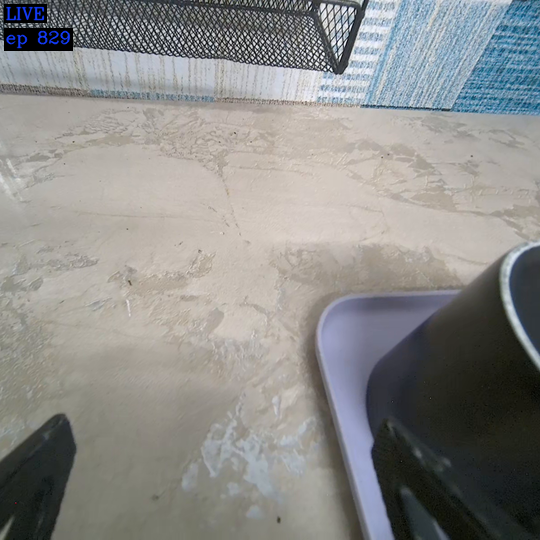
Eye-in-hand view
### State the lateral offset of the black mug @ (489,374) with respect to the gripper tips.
8.5 centimetres right

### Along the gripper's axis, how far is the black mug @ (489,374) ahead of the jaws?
0.9 centimetres

